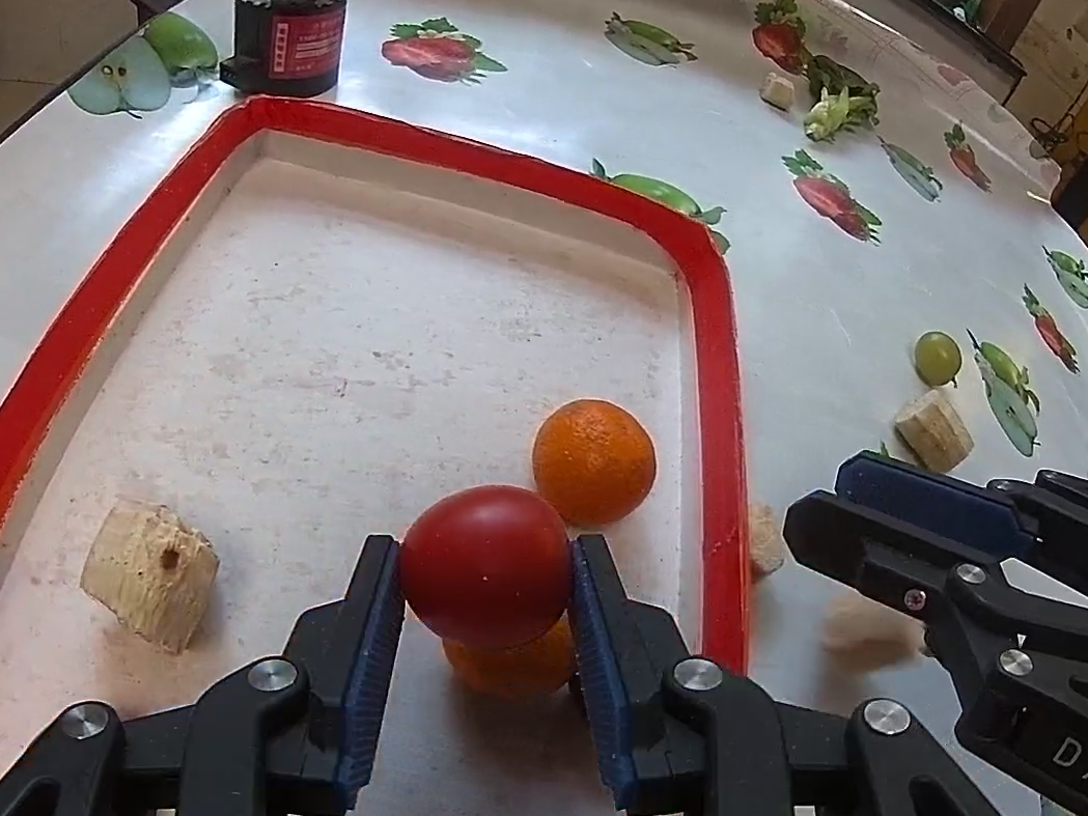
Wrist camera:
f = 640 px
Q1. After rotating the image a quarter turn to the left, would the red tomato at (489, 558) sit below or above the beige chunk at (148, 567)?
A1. Above

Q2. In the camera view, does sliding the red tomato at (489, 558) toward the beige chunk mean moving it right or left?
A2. Left

